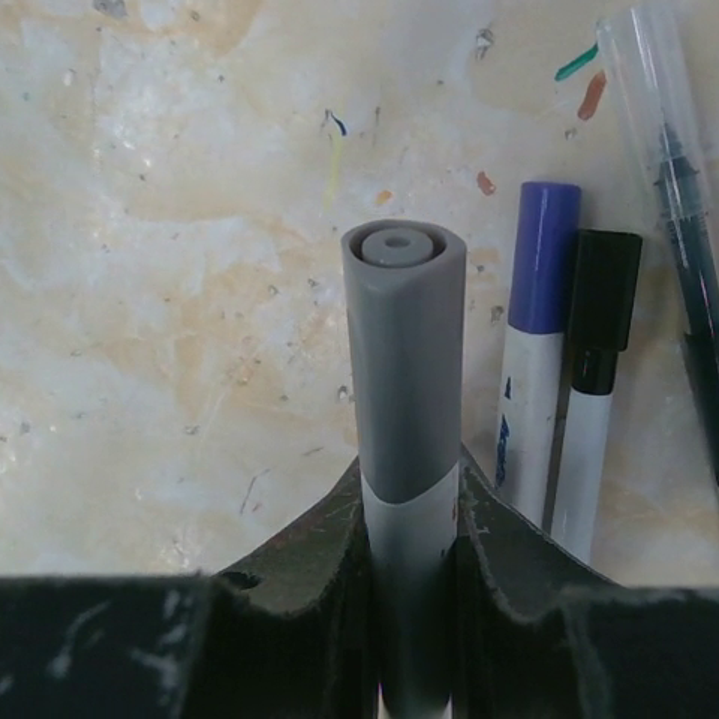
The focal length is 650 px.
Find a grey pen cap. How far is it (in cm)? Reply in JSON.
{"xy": [400, 255], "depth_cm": 8.5}
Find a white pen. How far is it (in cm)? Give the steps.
Pixel: (551, 198)
Edges: (503, 349), (561, 356)
Apparent span = √((561 - 503)² + (356 - 349)²) = 58 px
Actual span ≈ 1.2 cm
Distance = focal length · actual span / apparent span = 650 · 1.2 / 58 = 13.4 cm
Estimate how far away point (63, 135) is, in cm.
15.2
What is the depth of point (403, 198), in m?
0.142
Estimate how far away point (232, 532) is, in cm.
17.2
